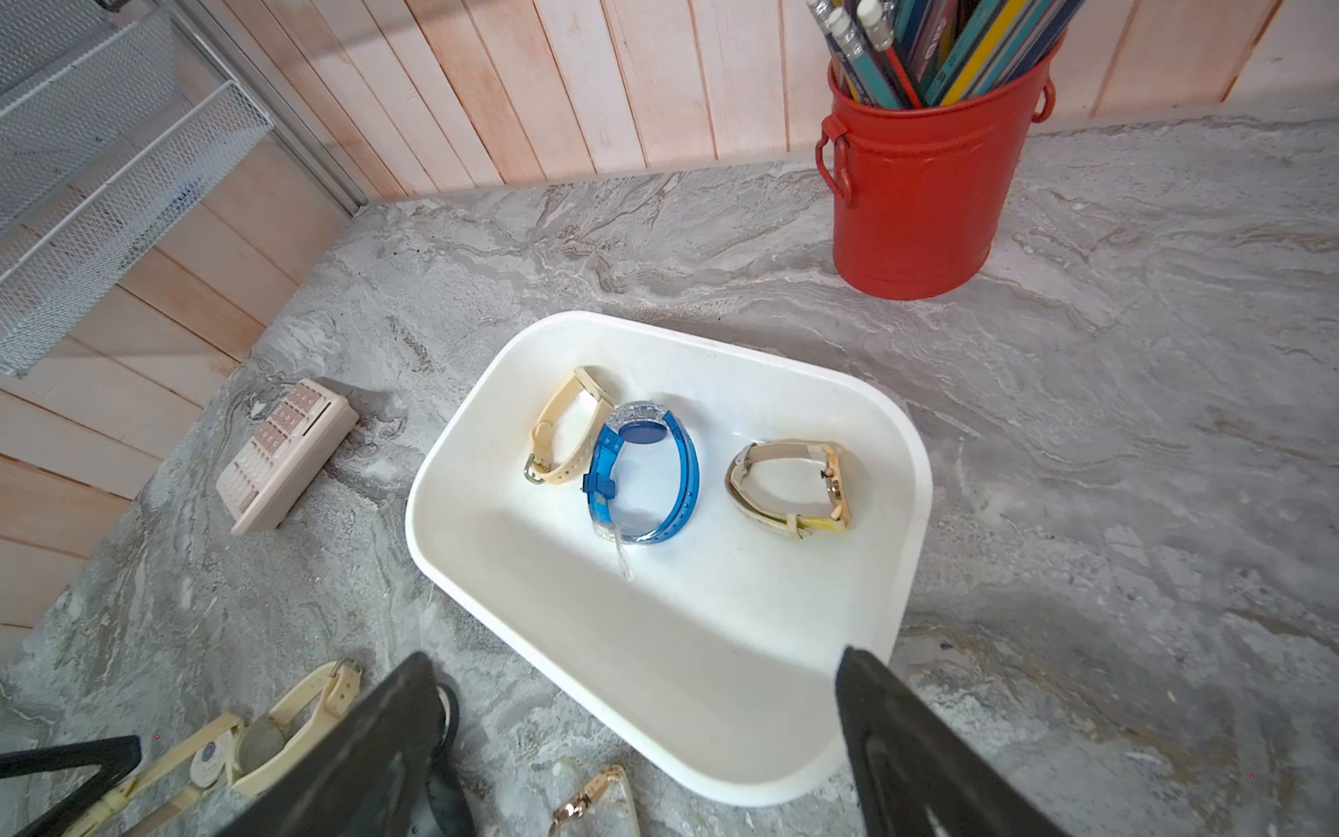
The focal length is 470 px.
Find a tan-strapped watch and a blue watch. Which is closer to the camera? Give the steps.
Tan-strapped watch: at (792, 524), depth ≈ 23.6 cm
Blue watch: at (639, 423), depth ≈ 28.2 cm
Compare the depths: 23.6 < 28.2
Answer: tan-strapped watch
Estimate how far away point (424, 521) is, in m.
0.267
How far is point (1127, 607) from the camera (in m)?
0.193
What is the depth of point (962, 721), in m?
0.194
